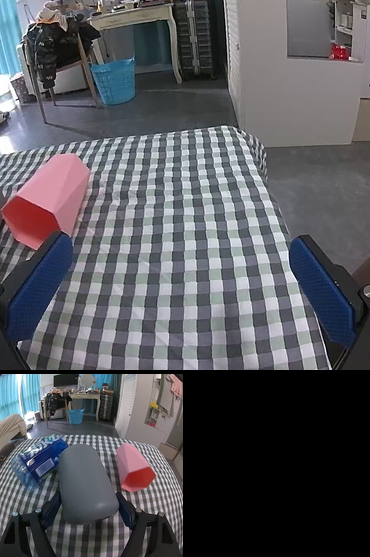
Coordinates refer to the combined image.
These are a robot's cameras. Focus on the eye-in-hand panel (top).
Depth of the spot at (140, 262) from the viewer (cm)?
20.5cm.
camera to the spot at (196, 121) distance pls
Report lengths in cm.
154.1cm.
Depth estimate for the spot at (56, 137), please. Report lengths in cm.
158.1cm.
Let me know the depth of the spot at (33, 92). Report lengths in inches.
91.0in.
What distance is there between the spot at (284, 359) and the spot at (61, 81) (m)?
2.689m.
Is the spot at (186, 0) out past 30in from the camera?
Yes.
